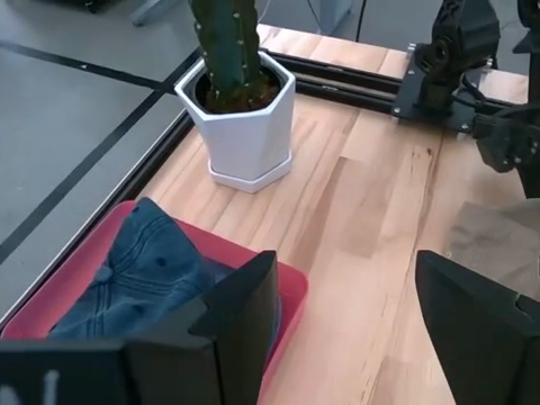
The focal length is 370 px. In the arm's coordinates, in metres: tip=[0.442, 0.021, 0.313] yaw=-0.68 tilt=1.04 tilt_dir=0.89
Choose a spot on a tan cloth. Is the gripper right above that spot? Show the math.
Tan cloth: at (538, 264)
Where the gripper would land: below the picture
Error right in the picture: about 0.259 m
Error up in the picture: about 0.167 m
Picture right, in the arm's axes = (cos(yaw), sin(yaw)) = (cos(-0.68), sin(-0.68)) = (0.778, -0.629)
Picture up, in the arm's axes = (-sin(yaw), cos(yaw)) = (0.629, 0.778)
Move = error right * picture right + error up * picture up = 0.259 * (0.778, -0.629) + 0.167 * (0.629, 0.778) = (0.307, -0.033) m
Goal = tip + move = (0.442, 0.021) + (0.307, -0.033) = (0.749, -0.012) m
Distance to move = sqrt(0.307^2 + (-0.033)^2) = 0.309 m
Lined up (within 0.02 m)? 0.309 >= 0.02, so no
